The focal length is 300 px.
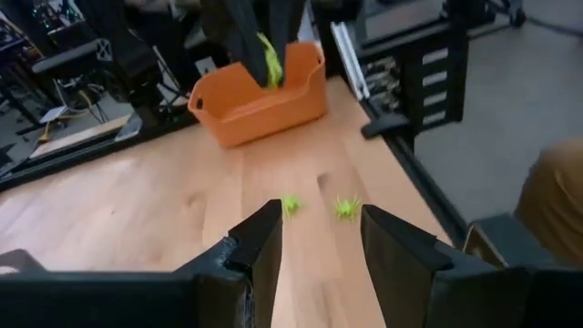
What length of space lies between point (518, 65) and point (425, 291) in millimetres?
2435

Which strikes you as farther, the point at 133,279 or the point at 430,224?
the point at 430,224

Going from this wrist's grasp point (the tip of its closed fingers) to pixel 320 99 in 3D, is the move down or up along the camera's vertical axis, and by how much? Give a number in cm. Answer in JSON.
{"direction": "up", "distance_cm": 11.6}

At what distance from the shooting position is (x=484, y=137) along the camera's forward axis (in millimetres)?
1500

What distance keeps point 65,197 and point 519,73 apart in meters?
2.333

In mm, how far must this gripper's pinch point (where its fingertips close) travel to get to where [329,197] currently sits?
211

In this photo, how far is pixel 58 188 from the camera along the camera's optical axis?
540 mm

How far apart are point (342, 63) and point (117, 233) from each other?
43.4 centimetres

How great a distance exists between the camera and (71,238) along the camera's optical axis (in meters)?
0.406

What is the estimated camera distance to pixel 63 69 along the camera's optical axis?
0.863 meters

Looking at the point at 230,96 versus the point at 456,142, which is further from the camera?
the point at 456,142

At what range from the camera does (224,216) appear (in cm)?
34.5

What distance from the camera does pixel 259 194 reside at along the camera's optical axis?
1.169 feet

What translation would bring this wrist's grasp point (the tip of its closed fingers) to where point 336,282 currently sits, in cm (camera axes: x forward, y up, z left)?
(13.3, -7.6, -2.5)

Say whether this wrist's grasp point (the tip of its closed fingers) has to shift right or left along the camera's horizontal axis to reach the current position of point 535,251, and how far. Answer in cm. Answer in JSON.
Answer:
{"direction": "right", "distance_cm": 12.6}

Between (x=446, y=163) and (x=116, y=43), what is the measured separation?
1.431m

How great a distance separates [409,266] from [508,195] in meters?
1.428

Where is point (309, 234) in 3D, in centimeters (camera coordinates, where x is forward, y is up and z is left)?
(28.8, -6.5, -1.5)

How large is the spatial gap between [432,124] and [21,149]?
4.678m

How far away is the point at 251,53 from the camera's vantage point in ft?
0.553

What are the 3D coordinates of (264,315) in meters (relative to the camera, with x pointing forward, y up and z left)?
(0.075, -0.038, 0.007)

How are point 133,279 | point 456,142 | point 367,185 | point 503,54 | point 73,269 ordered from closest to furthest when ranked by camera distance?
point 133,279 < point 367,185 < point 73,269 < point 456,142 < point 503,54

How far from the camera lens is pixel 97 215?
0.431 m

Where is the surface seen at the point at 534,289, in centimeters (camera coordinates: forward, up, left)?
(3.8, -1.6, -3.1)

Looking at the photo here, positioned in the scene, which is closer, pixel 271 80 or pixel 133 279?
pixel 133 279

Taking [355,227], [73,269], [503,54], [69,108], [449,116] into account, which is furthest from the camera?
[69,108]

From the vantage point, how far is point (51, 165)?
589 millimetres
